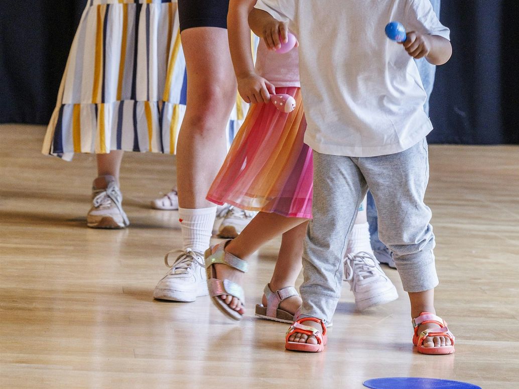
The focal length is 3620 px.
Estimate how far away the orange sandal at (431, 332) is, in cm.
745.5
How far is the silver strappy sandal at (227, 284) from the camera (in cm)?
761.3
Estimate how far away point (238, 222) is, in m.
8.700
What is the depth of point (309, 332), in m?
7.398
